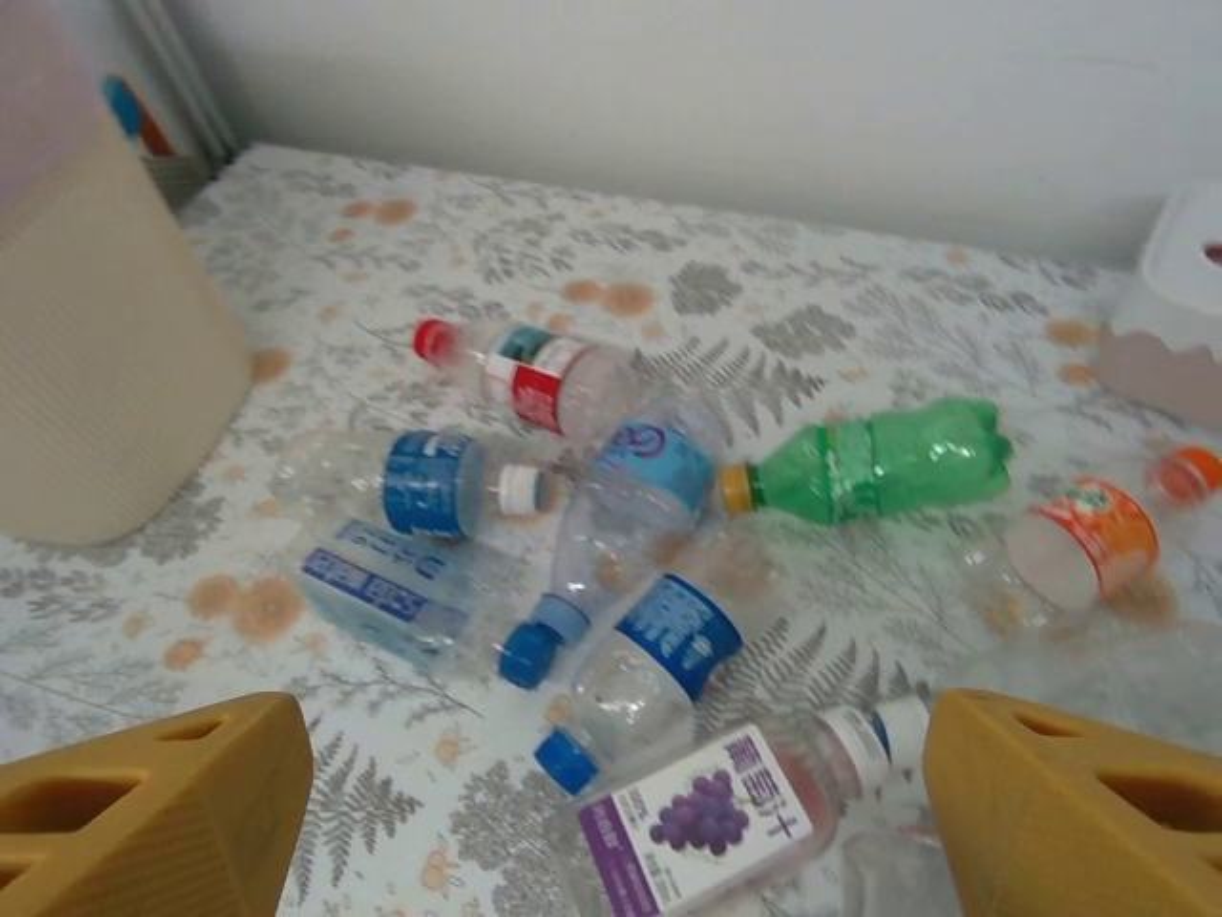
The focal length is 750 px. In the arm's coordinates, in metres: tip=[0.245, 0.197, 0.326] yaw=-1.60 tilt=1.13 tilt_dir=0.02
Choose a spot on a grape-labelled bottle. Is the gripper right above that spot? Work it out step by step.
Grape-labelled bottle: at (736, 812)
Where the gripper would land: below the picture
Error right in the picture ~ 0.021 m
Error up in the picture ~ 0.051 m
Picture right, in the arm's axes = (cos(yaw), sin(yaw)) = (cos(-1.60), sin(-1.60)) = (-0.029, -1.000)
Picture up, in the arm's axes = (-sin(yaw), cos(yaw)) = (1.000, -0.029)
Move = error right * picture right + error up * picture up = 0.021 * (-0.029, -1.000) + 0.051 * (1.000, -0.029) = (0.050, -0.022) m
Target = tip + move = (0.245, 0.197) + (0.050, -0.022) = (0.295, 0.175) m
Distance to move = sqrt(0.050**2 + (-0.022)**2) = 0.055 m
Lined up (within 0.02 m)? 0.055 >= 0.02, so no
